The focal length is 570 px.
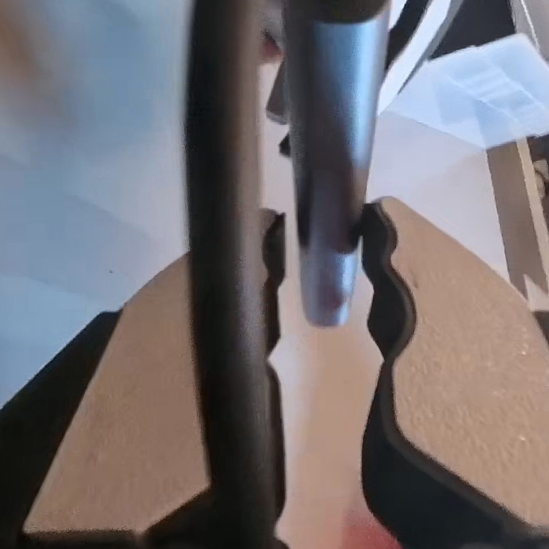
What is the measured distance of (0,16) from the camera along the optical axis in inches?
6.60

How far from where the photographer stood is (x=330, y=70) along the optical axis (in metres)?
0.087

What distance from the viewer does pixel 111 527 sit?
67 millimetres

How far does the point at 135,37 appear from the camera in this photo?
0.679ft

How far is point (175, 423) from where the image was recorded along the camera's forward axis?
0.256 ft
